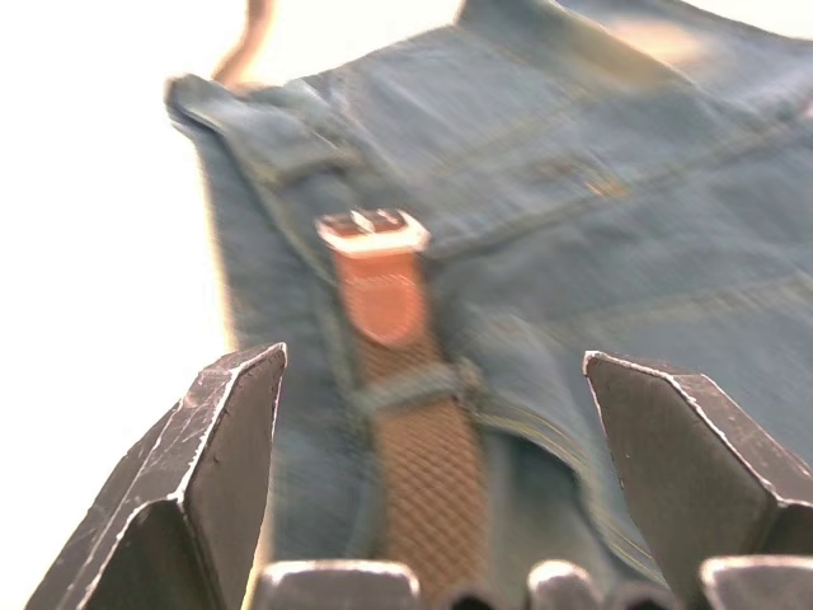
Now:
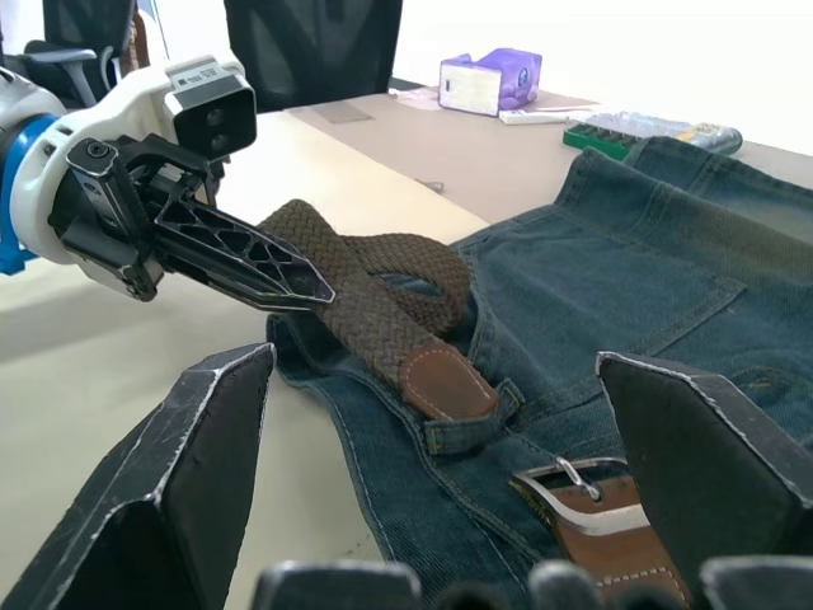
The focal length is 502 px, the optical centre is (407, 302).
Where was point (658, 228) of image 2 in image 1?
[532, 40]
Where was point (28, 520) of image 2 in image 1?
out of view
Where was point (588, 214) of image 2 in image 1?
[474, 27]
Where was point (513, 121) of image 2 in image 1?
out of view
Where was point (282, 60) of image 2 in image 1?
out of view
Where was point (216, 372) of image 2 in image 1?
on the gripper
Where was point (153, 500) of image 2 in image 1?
on the gripper
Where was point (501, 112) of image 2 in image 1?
out of view
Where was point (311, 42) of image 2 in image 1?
out of view
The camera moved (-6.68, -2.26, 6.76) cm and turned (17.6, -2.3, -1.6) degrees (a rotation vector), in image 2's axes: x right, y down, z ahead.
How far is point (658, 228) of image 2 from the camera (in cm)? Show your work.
Match in image 1: (532, 40)
Lens distortion: small
Without the rotation = (532, 40) rotated by (-17.6, 2.3, 1.6) degrees = (545, 216)
Disparity in x = 545 - 658 = -113 px
Pixels from centre = 545 - 407 = 138 px
Depth = (focal length × move right - pixels from centre × move ahead) / disparity = (502 × (-6.68) - 138 × 6.76) / (-113) = (-3353.36 - 932.88) / (-113) = -4286.24 / (-113) = 37.9 cm
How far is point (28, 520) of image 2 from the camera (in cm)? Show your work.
Match in image 1: out of view, so can't triangulate
Estimated depth ≈ 18.6 cm
